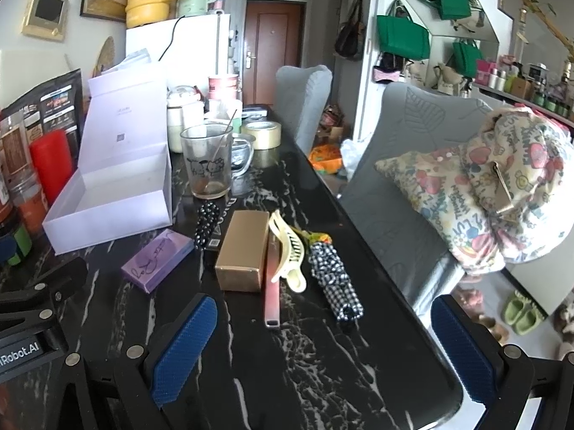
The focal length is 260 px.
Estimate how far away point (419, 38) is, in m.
1.550
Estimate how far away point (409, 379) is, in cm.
19.1
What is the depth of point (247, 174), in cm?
48.8
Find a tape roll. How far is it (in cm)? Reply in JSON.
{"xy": [265, 131], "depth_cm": 58.9}
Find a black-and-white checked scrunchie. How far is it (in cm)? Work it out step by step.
Location: (328, 269)
Edge pixels: (322, 288), (347, 274)
Apparent size = √((347 − 322)² + (288 − 274)²) = 29 px
Physical size ≈ 2.9 cm
Distance from the camera = focal length × physical size / apparent size = 260 × 2.9 / 29 = 26.0 cm
